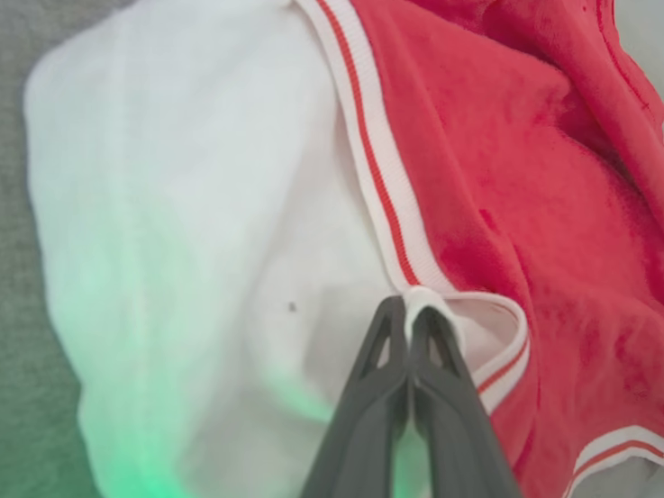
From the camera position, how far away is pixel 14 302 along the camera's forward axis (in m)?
0.093

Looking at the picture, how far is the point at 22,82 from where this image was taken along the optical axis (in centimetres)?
10.4

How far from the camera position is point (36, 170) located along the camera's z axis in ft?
0.313

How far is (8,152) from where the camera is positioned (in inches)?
3.91

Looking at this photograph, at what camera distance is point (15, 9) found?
4.27 inches

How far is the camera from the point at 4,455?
8.5 centimetres

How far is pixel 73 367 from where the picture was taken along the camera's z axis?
9.0 centimetres
